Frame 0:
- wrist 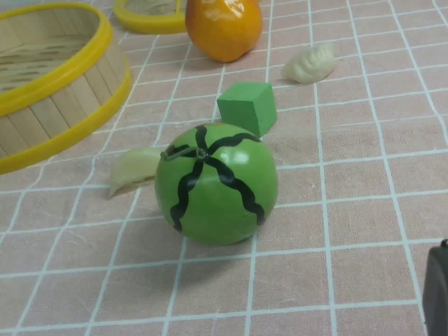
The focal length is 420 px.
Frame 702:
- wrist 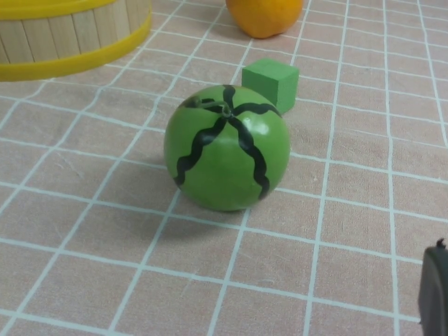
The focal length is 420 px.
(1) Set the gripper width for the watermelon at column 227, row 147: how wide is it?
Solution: 0.07 m.
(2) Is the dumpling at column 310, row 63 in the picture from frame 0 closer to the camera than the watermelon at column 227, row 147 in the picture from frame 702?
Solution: No.
